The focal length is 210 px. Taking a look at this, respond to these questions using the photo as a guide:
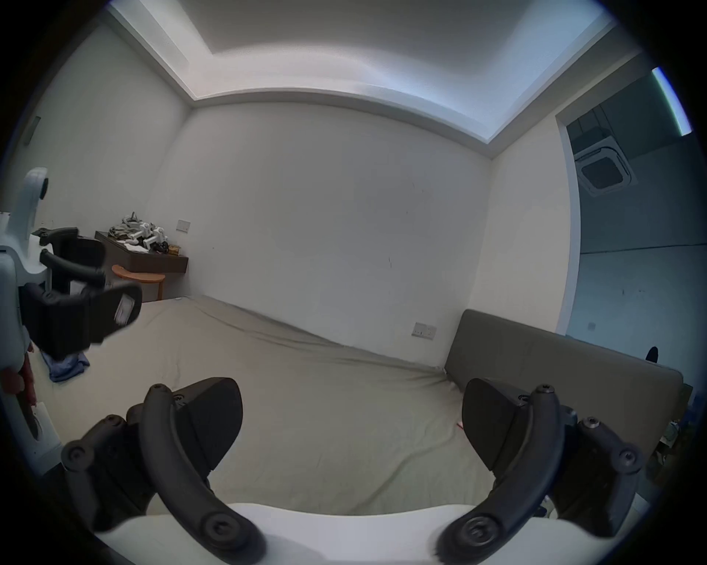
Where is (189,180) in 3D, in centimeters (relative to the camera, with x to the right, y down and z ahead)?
(-154.4, -96.9, 140.8)

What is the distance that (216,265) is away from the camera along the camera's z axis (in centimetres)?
143.7

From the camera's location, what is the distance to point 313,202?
1.426 metres

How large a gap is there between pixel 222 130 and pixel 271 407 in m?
2.267

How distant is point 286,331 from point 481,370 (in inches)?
48.46

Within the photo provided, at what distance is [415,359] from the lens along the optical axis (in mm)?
1459

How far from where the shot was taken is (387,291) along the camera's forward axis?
144.9 centimetres

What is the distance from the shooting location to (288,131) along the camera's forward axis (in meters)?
1.397

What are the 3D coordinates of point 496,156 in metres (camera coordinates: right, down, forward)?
(1.266, -1.119, 1.348)

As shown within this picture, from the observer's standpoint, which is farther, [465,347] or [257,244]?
[257,244]

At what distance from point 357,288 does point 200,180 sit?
1719 mm

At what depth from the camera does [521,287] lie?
0.929 metres

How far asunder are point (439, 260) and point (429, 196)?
490 mm

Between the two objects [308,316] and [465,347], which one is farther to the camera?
[308,316]

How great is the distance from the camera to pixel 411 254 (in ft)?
4.733

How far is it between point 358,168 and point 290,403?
1527 mm

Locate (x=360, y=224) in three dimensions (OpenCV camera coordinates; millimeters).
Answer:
(50, -408, 1435)

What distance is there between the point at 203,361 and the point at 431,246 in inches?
59.92

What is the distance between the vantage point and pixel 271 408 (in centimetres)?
58.0

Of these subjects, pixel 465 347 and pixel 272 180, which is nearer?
pixel 465 347

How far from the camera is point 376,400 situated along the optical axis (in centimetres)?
83.7
